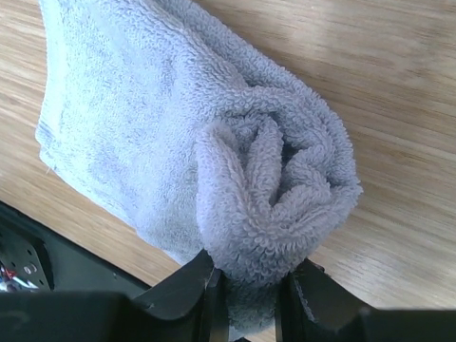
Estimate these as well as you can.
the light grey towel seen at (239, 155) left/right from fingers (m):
left 0.004
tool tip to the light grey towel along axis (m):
0.007
